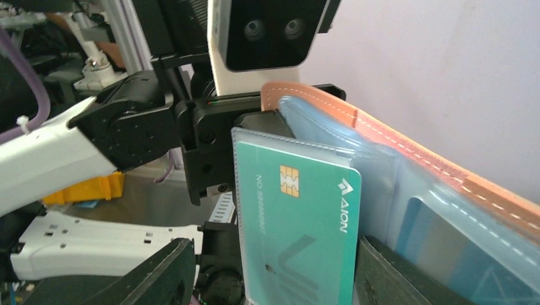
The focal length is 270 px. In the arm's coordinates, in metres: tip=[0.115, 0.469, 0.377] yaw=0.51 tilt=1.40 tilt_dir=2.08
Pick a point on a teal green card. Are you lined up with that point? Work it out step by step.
Teal green card: at (296, 229)
Spot straight below the gripper: (277, 280)
Error right in the picture ≈ 0.007 m
Error up in the picture ≈ 0.006 m
Picture right, in the arm's axes = (cos(yaw), sin(yaw)) = (cos(0.51), sin(0.51)) = (0.873, 0.488)
Picture up, in the arm's axes = (-sin(yaw), cos(yaw)) = (-0.488, 0.873)
Move = error right * picture right + error up * picture up = 0.007 * (0.873, 0.488) + 0.006 * (-0.488, 0.873) = (0.003, 0.009) m
Goal = tip + move = (0.115, 0.469) + (0.003, 0.009) = (0.118, 0.478) m
Distance to move = sqrt(0.003^2 + 0.009^2) = 0.009 m
Lined up (within 0.02 m)? 0.009 < 0.02, so yes
